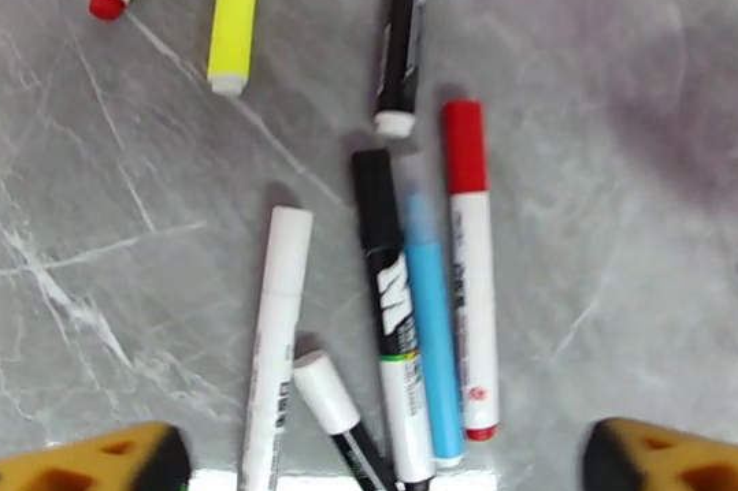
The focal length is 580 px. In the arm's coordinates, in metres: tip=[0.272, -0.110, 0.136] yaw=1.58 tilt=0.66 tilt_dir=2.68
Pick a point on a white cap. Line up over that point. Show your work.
White cap: pixel (325, 391)
Going straight down, the gripper lands at: (288, 336)
Gap right in the picture ~ 0.014 m
Gap up in the picture ~ -0.022 m
Picture right, in the arm's axes = (cos(yaw), sin(yaw)) = (cos(1.58), sin(1.58)) = (-0.009, 1.000)
Picture up, in the arm's axes = (-sin(yaw), cos(yaw)) = (-1.000, -0.009)
Move = gap right * picture right + gap up * picture up = 0.014 * (-0.009, 1.000) + (-0.022) * (-1.000, -0.009) = (0.022, 0.014) m
Goal = tip + move = (0.272, -0.110) + (0.022, 0.014) = (0.294, -0.096) m
Length of the move = sqrt(0.022**2 + 0.014**2) = 0.026 m
Lined up before moving (within 0.02 m)? 0.026 >= 0.02, so no
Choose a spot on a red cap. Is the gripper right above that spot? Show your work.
Red cap: pixel (464, 145)
Going straight down, the gripper lands at: (288, 336)
Gap right in the picture ~ 0.071 m
Gap up in the picture ~ 0.073 m
Picture right, in the arm's axes = (cos(yaw), sin(yaw)) = (cos(1.58), sin(1.58)) = (-0.009, 1.000)
Picture up, in the arm's axes = (-sin(yaw), cos(yaw)) = (-1.000, -0.009)
Move = gap right * picture right + gap up * picture up = 0.071 * (-0.009, 1.000) + 0.073 * (-1.000, -0.009) = (-0.074, 0.070) m
Goal = tip + move = (0.272, -0.110) + (-0.074, 0.070) = (0.198, -0.040) m
Length of the move = sqrt((-0.074)**2 + 0.070**2) = 0.102 m
Lined up (within 0.02 m)? 0.102 >= 0.02, so no
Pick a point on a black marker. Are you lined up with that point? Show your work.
Black marker: pixel (404, 2)
Going straight down, the gripper lands at: (288, 336)
Gap right in the picture ~ 0.044 m
Gap up in the picture ~ 0.131 m
Picture right, in the arm's axes = (cos(yaw), sin(yaw)) = (cos(1.58), sin(1.58)) = (-0.009, 1.000)
Picture up, in the arm's axes = (-sin(yaw), cos(yaw)) = (-1.000, -0.009)
Move = gap right * picture right + gap up * picture up = 0.044 * (-0.009, 1.000) + 0.131 * (-1.000, -0.009) = (-0.131, 0.043) m
Goal = tip + move = (0.272, -0.110) + (-0.131, 0.043) = (0.141, -0.067) m
Length of the move = sqrt((-0.131)**2 + 0.043**2) = 0.138 m
Lined up (within 0.02 m)? 0.138 >= 0.02, so no
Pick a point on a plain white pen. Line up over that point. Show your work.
Plain white pen: pixel (274, 371)
Going straight down, the gripper lands at: (288, 336)
Gap right in the picture ~ -0.005 m
Gap up in the picture ~ -0.013 m
Picture right, in the arm's axes = (cos(yaw), sin(yaw)) = (cos(1.58), sin(1.58)) = (-0.009, 1.000)
Picture up, in the arm's axes = (-sin(yaw), cos(yaw)) = (-1.000, -0.009)
Move = gap right * picture right + gap up * picture up = -0.005 * (-0.009, 1.000) + (-0.013) * (-1.000, -0.009) = (0.013, -0.005) m
Goal = tip + move = (0.272, -0.110) + (0.013, -0.005) = (0.285, -0.115) m
Length of the move = sqrt(0.013**2 + (-0.005)**2) = 0.014 m
Lined up before moving (within 0.02 m)? 0.014 < 0.02, so yes
